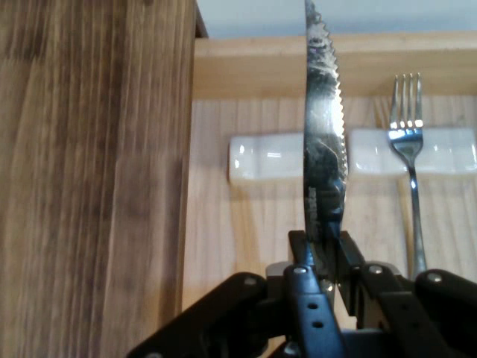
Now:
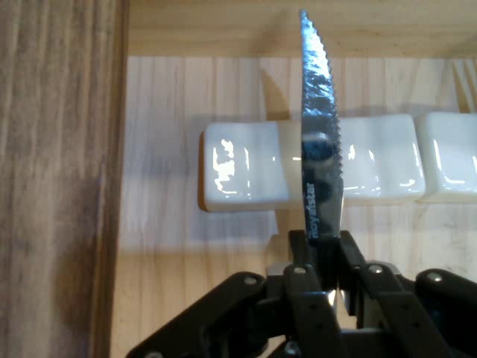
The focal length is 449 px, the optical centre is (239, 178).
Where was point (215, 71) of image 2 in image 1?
[237, 108]
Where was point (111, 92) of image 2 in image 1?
[186, 125]
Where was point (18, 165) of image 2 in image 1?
[151, 155]
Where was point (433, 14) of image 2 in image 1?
[350, 78]
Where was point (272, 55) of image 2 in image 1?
[269, 98]
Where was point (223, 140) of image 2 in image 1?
[240, 145]
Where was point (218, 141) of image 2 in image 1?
[238, 146]
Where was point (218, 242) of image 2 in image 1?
[237, 201]
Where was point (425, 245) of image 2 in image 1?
[353, 204]
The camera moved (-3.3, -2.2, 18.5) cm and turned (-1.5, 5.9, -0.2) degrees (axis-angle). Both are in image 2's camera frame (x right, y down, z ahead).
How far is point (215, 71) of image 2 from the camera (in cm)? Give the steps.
In image 1: (237, 108)
Lens distortion: small
Without the rotation = (237, 108) rotated by (1.5, -5.9, 0.2) degrees = (191, 95)
Parallax in x = 191 - 215 = -24 px
Pixels from centre = 191 - 239 = -48 px
Depth = (focal length × move right - pixels from centre × move ahead) / parallax = (449 × (-3.3) - (-48) × 18.5) / (-24) = (-1481.7 - (-888)) / (-24) = -593.7 / (-24) = 24.7 cm
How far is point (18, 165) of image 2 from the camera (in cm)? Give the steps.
In image 1: (151, 155)
Lens distortion: small
Without the rotation = (151, 155) rotated by (1.5, -5.9, 0.2) degrees = (102, 142)
Parallax in x = 102 - 18 = 84 px
Pixels from centre = 102 - 239 = -137 px
Depth = (focal length × move right - pixels from centre × move ahead) / parallax = (449 × (-3.3) - (-137) × 18.5) / 84 = (-1481.7 - (-2534.5)) / 84 = 1052.8 / 84 = 12.5 cm
